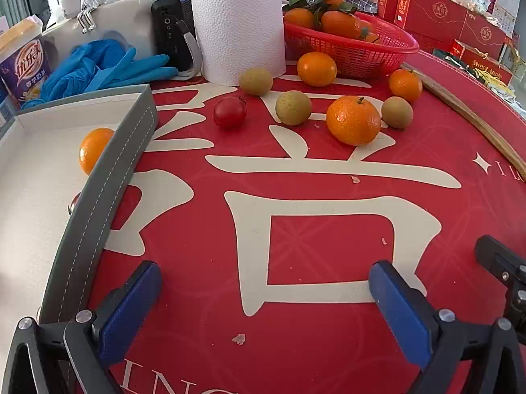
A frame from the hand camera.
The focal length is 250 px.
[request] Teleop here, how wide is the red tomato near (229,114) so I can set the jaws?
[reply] My estimate is 24 mm.
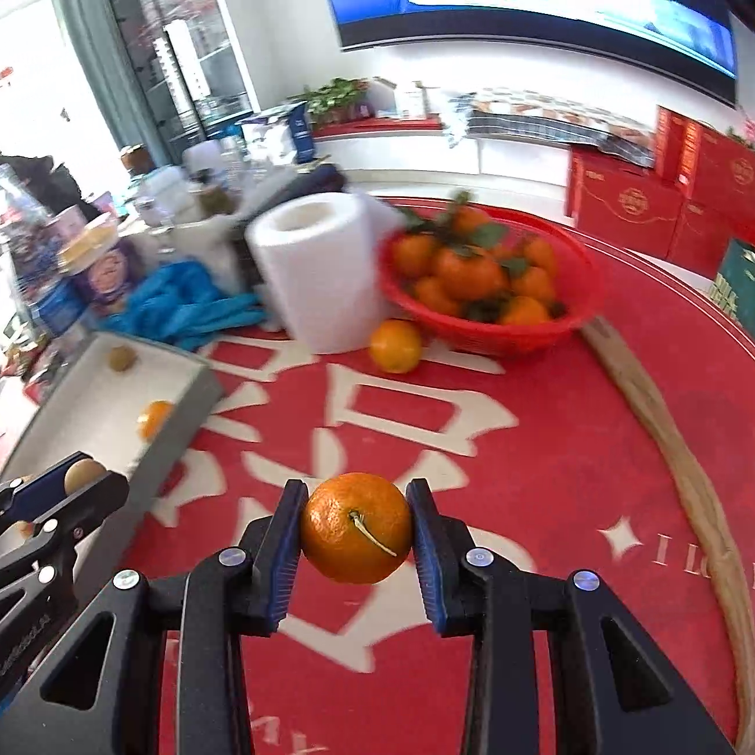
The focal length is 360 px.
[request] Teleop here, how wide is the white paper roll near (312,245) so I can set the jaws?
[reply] My estimate is 79 mm.
